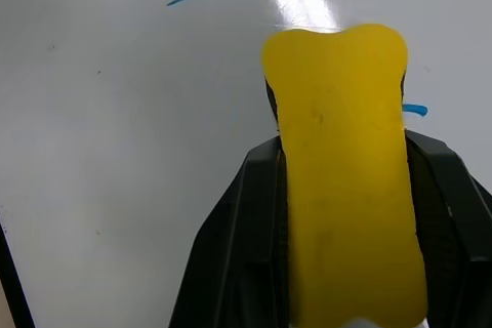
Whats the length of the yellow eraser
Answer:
It comes to about 2.3 in.
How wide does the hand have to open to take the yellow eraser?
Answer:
Around 1.0 in, I'd say.
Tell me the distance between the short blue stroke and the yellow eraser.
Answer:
Around 2.1 in.
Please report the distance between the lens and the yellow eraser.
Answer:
About 3.2 in from the camera.
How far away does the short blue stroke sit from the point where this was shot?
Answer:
It's about 4.9 in away.
